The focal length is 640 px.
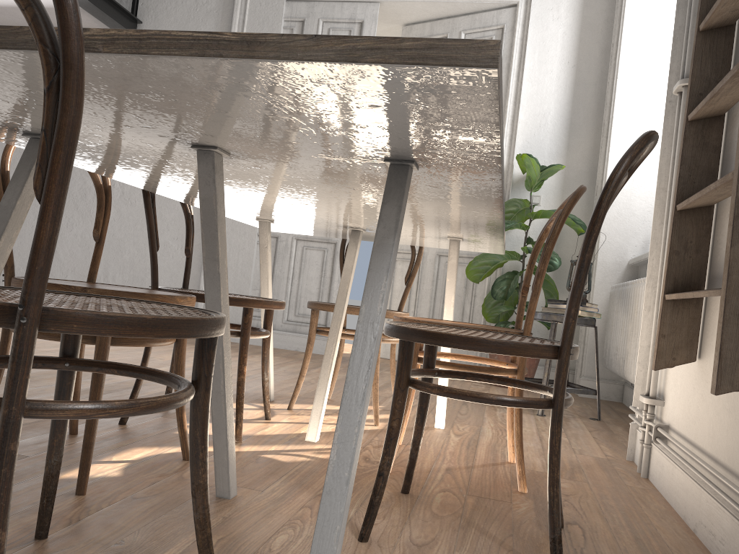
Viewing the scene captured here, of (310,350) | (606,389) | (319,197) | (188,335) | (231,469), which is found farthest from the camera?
(606,389)

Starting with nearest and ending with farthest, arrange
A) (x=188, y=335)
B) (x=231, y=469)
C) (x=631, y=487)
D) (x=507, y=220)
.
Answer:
(x=188, y=335)
(x=231, y=469)
(x=631, y=487)
(x=507, y=220)

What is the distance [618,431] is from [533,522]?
5.45 feet

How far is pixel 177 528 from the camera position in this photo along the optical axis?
4.18ft

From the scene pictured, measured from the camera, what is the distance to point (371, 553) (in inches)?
49.7

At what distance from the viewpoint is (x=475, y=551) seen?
1338 mm

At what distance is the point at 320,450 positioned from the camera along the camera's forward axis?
6.64 ft

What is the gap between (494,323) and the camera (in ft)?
15.1

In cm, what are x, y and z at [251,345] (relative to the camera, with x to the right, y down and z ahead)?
(-94, 50, 508)

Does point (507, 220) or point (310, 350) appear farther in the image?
point (507, 220)

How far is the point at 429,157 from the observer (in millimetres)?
1082

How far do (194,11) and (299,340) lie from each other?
2.91 metres

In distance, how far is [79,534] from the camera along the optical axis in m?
1.19

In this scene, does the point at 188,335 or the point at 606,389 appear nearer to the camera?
the point at 188,335

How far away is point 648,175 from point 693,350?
273cm

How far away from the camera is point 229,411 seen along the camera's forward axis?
1413 mm

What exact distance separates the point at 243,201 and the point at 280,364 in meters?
2.22

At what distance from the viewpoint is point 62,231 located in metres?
5.55

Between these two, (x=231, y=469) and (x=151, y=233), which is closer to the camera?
(x=231, y=469)

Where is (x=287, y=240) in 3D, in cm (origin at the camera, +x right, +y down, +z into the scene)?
(-66, -34, 514)

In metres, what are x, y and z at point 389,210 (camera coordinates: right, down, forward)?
(0.03, -0.12, 1.10)

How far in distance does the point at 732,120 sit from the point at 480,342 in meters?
1.10

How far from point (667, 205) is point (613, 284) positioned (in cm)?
209
